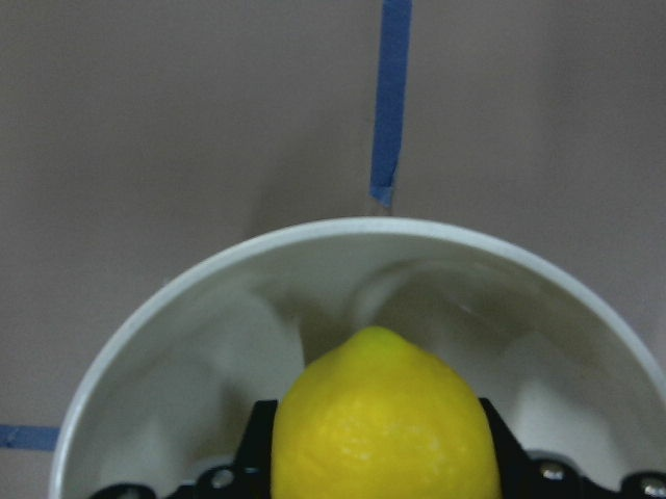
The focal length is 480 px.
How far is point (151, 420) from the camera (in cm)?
15.1
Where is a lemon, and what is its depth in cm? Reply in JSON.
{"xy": [378, 421], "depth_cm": 11.0}
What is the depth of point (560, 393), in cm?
18.0
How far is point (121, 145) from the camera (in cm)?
17.2
